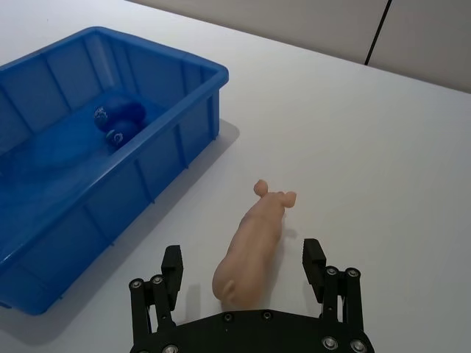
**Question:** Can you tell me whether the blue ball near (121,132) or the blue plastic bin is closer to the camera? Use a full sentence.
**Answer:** Weighing the blue ball near (121,132) against the blue plastic bin for camera distance, the nearer is the blue plastic bin.

